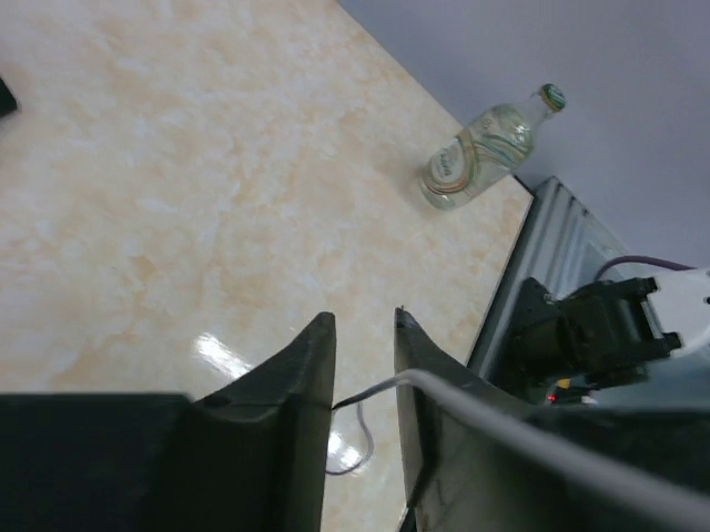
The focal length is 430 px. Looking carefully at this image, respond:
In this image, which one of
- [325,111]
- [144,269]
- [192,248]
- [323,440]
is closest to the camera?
[323,440]

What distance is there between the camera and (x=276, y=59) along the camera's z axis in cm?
46.2

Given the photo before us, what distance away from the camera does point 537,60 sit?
554 mm

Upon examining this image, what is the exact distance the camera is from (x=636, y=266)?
2.150ft

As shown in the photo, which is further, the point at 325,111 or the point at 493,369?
the point at 325,111

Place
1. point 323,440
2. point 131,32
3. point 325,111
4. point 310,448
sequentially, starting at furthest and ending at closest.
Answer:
1. point 325,111
2. point 131,32
3. point 323,440
4. point 310,448

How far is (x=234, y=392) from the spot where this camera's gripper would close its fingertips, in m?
0.074

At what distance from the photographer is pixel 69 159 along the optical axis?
31.6 centimetres

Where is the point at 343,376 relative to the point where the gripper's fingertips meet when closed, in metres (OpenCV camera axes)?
(-0.015, 0.072, 0.213)

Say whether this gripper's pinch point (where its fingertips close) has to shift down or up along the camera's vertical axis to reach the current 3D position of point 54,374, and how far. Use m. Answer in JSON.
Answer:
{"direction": "down", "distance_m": 0.047}

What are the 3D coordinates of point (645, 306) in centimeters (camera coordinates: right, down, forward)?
(22.9, 3.2, 34.6)

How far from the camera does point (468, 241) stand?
50.7 cm

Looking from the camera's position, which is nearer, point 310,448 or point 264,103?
point 310,448

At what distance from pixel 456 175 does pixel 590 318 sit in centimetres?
18.8

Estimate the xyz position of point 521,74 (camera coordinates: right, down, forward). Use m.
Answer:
(0.216, -0.257, 0.576)

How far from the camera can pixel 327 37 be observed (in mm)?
520

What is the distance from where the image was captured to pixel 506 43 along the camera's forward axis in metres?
0.559

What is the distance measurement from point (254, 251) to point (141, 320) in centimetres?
10.4

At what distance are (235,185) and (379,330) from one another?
0.182 m

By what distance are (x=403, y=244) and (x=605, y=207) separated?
0.388 m

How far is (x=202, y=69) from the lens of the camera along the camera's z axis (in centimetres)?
40.8

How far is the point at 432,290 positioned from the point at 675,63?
15.33 inches

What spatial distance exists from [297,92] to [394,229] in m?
0.179

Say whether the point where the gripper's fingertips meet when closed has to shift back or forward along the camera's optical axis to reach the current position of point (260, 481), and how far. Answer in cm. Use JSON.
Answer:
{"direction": "back", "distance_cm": 9.2}

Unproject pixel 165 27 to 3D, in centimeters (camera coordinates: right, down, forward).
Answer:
(-18.4, -22.6, 40.4)

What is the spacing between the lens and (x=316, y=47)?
0.502m

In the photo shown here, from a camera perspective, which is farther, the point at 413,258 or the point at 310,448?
the point at 413,258
